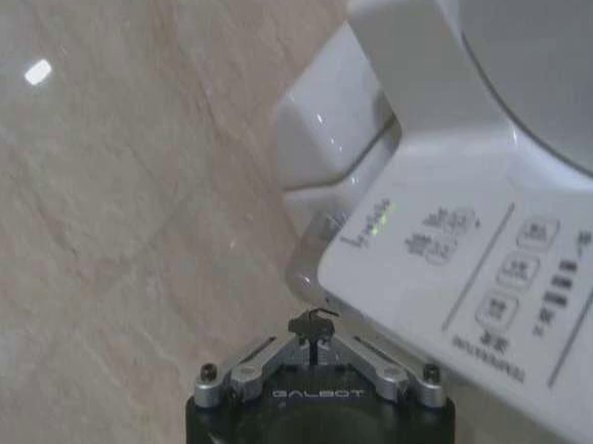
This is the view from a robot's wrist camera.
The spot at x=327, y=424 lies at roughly 0.102 meters from the camera.
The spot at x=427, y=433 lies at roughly 0.108 meters from the camera.
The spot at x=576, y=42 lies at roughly 0.125 meters from the camera.
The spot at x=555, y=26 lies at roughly 0.127 meters from the camera.
